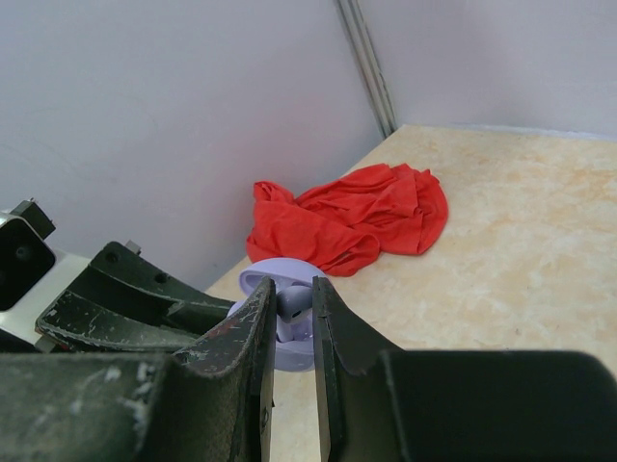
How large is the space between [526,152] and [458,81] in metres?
0.191

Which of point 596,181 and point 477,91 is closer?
point 596,181

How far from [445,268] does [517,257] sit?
0.289 feet

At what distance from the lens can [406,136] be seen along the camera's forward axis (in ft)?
2.743

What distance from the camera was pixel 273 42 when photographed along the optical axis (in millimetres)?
704

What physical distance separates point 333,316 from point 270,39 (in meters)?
0.715

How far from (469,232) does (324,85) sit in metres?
0.443

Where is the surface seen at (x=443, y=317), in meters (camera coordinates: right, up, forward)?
(0.165, -0.101, 0.458)

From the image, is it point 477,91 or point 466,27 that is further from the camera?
point 477,91

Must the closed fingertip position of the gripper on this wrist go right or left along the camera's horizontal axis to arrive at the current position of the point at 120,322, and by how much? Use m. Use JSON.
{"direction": "left", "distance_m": 0.095}

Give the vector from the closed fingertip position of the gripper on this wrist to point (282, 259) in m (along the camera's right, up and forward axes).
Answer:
(-0.008, 0.009, 0.023)

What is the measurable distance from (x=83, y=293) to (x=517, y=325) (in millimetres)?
414

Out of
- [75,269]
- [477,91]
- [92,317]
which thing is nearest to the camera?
[92,317]

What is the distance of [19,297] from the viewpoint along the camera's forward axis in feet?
0.682

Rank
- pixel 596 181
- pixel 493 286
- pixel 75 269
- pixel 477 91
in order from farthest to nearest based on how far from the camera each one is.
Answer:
pixel 477 91 > pixel 596 181 > pixel 493 286 > pixel 75 269

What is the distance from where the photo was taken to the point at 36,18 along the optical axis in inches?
20.06

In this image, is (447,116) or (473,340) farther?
(447,116)

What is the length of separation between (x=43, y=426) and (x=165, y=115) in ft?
2.222

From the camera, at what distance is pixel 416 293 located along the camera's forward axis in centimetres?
50.2

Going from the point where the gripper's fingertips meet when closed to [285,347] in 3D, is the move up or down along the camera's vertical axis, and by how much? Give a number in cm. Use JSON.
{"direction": "down", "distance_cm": 2.9}

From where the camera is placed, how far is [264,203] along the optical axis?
2.214 ft

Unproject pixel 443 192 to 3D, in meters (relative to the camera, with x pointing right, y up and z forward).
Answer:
(0.228, 0.071, 0.635)

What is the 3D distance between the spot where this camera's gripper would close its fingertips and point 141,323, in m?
0.100

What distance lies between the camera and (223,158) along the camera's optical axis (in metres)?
0.709

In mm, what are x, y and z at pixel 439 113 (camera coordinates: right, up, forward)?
(276, 256, 793)

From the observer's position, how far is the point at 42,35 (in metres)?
0.517

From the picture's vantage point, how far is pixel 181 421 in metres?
0.035
